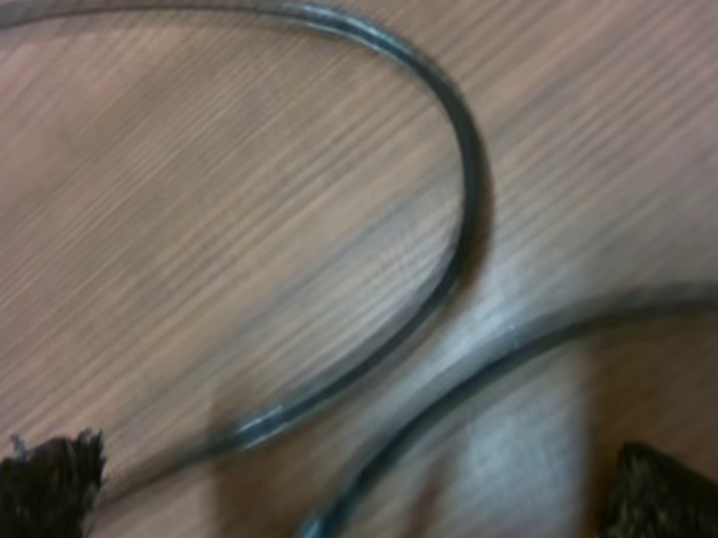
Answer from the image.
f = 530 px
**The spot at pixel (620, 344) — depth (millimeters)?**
102 millimeters

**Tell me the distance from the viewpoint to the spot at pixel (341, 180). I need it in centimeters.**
13.0 centimeters

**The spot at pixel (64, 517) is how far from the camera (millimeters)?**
85 millimeters

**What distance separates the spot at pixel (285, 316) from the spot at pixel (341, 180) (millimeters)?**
36 millimeters

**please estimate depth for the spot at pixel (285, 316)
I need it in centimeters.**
12.9 centimeters

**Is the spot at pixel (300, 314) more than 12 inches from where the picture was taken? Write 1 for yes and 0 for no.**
0

